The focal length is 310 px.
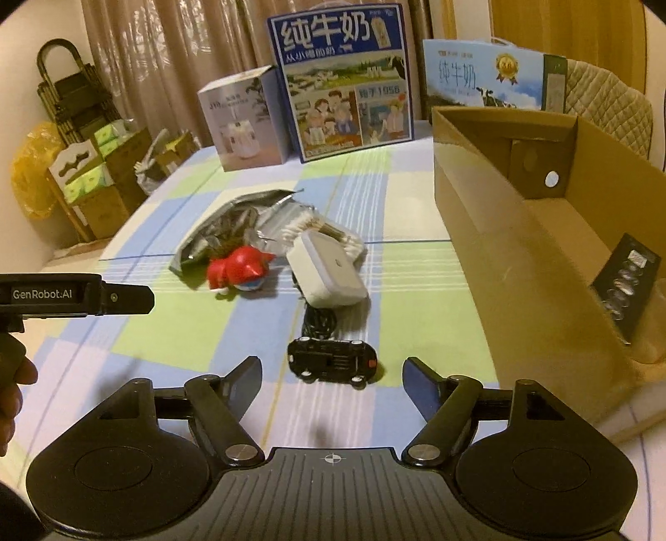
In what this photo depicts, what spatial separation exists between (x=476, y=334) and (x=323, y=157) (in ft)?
1.412

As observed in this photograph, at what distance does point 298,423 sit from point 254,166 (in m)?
0.502

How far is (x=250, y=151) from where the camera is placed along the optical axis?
539mm

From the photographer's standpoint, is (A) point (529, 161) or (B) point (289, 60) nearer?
(A) point (529, 161)

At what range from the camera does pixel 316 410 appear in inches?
8.56

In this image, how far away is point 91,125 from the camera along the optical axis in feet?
4.111

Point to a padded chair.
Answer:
[608, 104]

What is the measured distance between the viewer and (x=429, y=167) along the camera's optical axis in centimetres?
45.9

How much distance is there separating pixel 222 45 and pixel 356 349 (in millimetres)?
1678

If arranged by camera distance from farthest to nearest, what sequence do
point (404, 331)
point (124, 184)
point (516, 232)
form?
1. point (124, 184)
2. point (404, 331)
3. point (516, 232)

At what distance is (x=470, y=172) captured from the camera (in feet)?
0.690

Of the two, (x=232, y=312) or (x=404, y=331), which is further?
(x=232, y=312)

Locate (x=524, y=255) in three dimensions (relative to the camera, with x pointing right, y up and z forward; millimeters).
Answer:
(103, 18, 144)

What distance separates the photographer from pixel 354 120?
1.633ft

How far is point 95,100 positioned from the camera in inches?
48.97

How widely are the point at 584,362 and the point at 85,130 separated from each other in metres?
2.121

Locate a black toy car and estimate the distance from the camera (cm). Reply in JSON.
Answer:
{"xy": [332, 361], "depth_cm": 22.2}

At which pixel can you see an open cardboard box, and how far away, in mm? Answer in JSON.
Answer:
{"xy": [537, 250], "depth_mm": 128}

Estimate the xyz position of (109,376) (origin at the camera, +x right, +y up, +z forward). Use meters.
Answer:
(-0.241, -0.096, 0.265)

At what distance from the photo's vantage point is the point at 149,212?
0.531 metres
